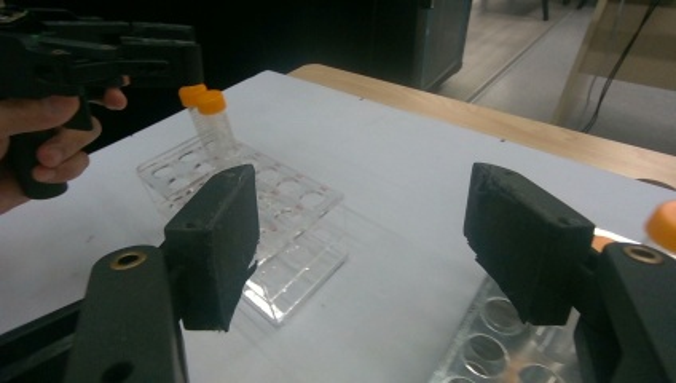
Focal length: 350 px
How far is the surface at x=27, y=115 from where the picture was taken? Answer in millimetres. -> That's 189 mm.
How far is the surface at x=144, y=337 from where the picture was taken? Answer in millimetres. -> The surface at x=144, y=337 sits about 50 mm away.
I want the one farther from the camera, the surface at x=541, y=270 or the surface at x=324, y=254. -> the surface at x=324, y=254
